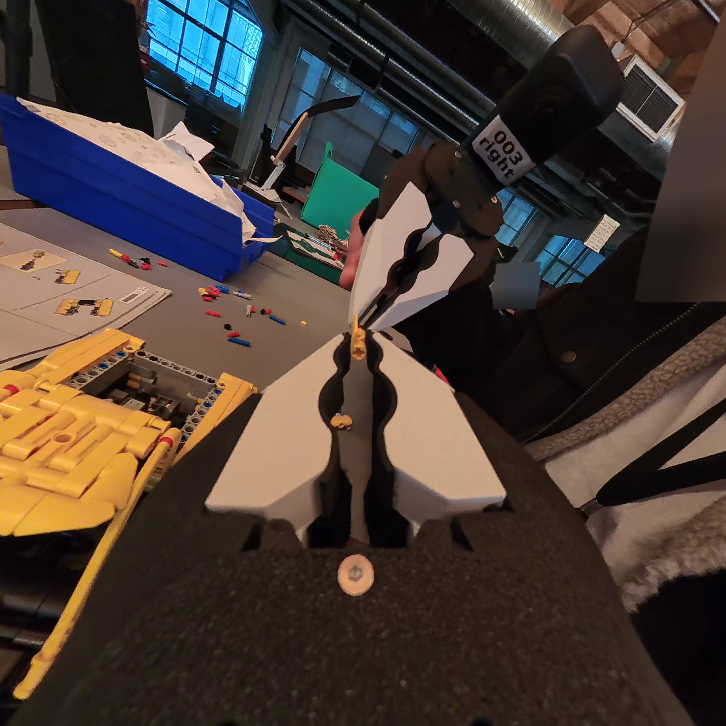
[request] How far does the grey bench @ (188, 338) lie from the point of view of this shot?
[reply] 318 mm
[request] How far does the spot at pixel (171, 123) lie from the point of view of this shot?
[reply] 4167 mm
[request] I want to know how far the spot at pixel (89, 287) is from the camera.
[reply] 305 mm
